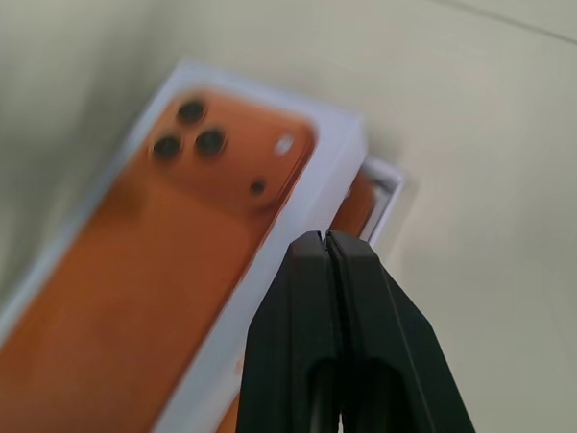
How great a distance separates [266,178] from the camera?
0.15 meters

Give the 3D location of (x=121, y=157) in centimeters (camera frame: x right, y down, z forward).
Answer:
(-7.5, -2.6, 16.9)

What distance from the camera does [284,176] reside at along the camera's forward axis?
0.500ft

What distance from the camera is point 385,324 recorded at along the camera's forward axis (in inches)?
2.44

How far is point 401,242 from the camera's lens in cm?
18.5

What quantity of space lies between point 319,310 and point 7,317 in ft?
0.49

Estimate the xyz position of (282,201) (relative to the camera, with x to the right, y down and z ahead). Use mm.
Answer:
(-2, -6, 148)

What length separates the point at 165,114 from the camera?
6.88 inches

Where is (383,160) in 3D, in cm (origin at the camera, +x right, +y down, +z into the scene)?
(5.0, -2.9, 19.9)

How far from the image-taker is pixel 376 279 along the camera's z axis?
68 mm

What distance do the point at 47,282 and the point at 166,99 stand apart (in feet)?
0.31

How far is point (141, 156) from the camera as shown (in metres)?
0.17

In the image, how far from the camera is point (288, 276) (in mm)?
72

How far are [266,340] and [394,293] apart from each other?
2.4cm

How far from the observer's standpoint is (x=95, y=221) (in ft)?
0.53
